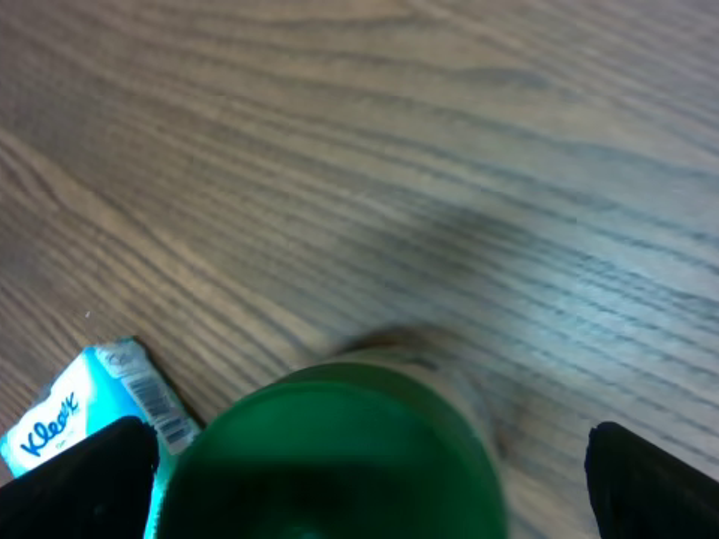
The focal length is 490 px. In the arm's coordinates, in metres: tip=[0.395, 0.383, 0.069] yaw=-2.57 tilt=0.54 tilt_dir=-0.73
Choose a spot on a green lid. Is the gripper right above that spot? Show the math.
Green lid: at (343, 455)
Spot straight below the gripper: (379, 445)
Error right in the picture ≈ -0.005 m
Error up in the picture ≈ 0.002 m
Picture right, in the arm's axes = (cos(yaw), sin(yaw)) = (cos(-2.57), sin(-2.57)) = (-0.841, -0.541)
Picture up, in the arm's axes = (-sin(yaw), cos(yaw)) = (0.541, -0.841)
Move = error right * picture right + error up * picture up = -0.005 * (-0.841, -0.541) + 0.002 * (0.541, -0.841) = (0.005, 0.001) m
New position = tip + move = (0.395, 0.383) + (0.005, 0.001) = (0.400, 0.384) m
Distance to move = sqrt(0.005^2 + 0.001^2) = 0.005 m
Lined up (within 0.02 m)? 0.005 < 0.02, so yes
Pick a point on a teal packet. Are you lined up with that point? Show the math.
Teal packet: at (110, 387)
Spot straight below the gripper: (379, 445)
Error right in the picture ≈ -0.099 m
Error up in the picture ≈ 0.001 m
Picture right, in the arm's axes = (cos(yaw), sin(yaw)) = (cos(-2.57), sin(-2.57)) = (-0.841, -0.541)
Picture up, in the arm's axes = (-sin(yaw), cos(yaw)) = (0.541, -0.841)
Move = error right * picture right + error up * picture up = -0.099 * (-0.841, -0.541) + 0.001 * (0.541, -0.841) = (0.084, 0.053) m
New position = tip + move = (0.395, 0.383) + (0.084, 0.053) = (0.479, 0.436) m
Distance to move = sqrt(0.084^2 + 0.053^2) = 0.099 m
Lined up (within 0.02 m)? 0.099 >= 0.02, so no
